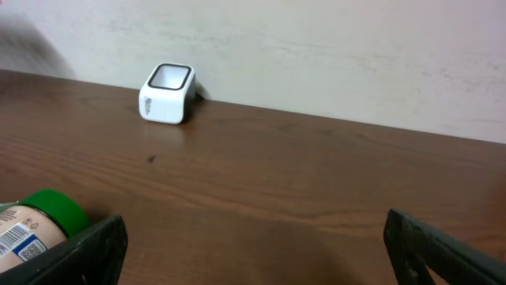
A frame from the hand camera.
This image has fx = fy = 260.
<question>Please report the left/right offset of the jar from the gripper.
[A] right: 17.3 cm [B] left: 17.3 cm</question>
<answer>B</answer>
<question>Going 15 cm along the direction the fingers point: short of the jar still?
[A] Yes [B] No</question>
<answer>B</answer>
